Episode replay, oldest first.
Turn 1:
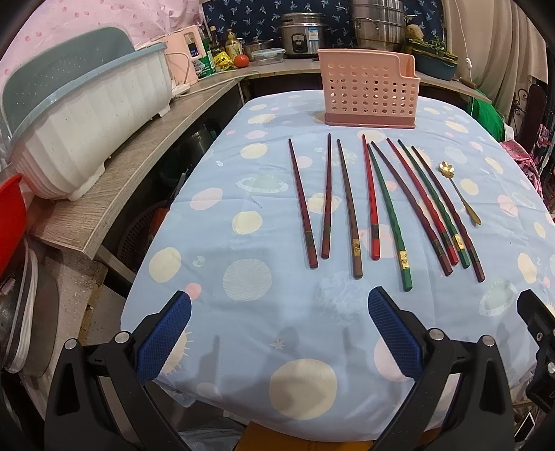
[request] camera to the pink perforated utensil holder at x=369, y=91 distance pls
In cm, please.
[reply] 29.9 cm
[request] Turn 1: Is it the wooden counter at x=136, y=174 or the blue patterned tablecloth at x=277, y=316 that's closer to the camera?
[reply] the blue patterned tablecloth
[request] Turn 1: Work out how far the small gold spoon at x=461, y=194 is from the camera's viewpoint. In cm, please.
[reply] 21.6 cm
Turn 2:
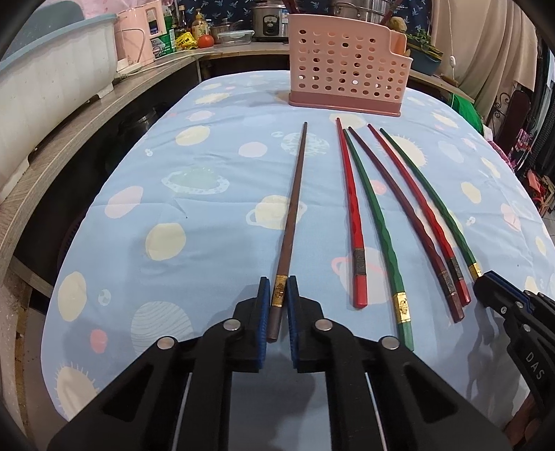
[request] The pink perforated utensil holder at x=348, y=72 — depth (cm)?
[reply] 23.5 cm
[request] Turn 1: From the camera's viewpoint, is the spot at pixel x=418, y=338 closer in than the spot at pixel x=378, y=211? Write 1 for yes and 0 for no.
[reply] 1
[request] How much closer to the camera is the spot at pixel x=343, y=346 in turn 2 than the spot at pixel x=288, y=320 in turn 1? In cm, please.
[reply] 10.4 cm
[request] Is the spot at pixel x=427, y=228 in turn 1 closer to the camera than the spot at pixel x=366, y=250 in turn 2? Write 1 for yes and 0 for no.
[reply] 0
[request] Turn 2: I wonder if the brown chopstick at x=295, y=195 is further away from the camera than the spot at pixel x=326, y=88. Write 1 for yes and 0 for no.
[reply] 0
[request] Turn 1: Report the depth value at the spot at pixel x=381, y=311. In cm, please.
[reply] 9.3 cm
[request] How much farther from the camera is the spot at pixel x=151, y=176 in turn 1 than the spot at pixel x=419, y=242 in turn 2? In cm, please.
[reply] 50.0 cm
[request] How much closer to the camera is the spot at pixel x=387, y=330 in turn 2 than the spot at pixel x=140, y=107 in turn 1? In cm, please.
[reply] 20.9 cm
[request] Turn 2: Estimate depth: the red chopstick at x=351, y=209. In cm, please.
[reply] 16.0 cm
